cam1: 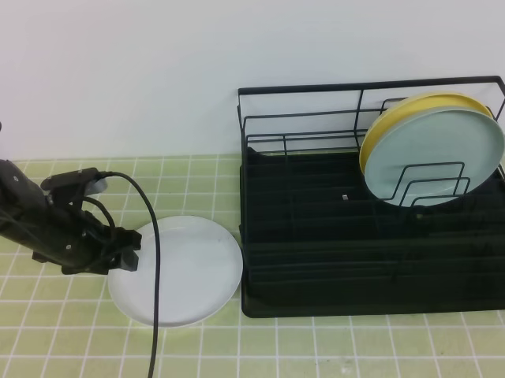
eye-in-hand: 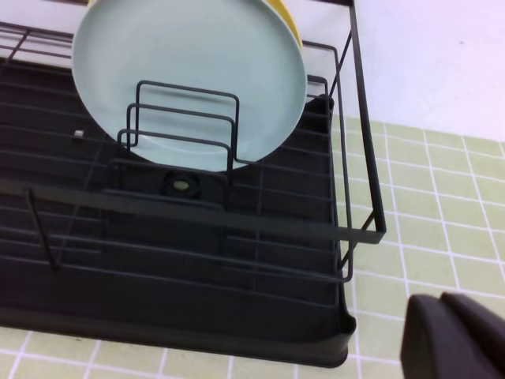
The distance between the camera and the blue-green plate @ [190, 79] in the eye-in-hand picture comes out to 41.9 centimeters.
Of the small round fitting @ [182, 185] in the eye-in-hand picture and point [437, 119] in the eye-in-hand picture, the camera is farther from point [437, 119] in the eye-in-hand picture.
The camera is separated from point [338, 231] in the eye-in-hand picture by 28.5 centimeters.
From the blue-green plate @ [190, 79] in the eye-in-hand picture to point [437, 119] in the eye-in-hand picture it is 31.8 centimeters.
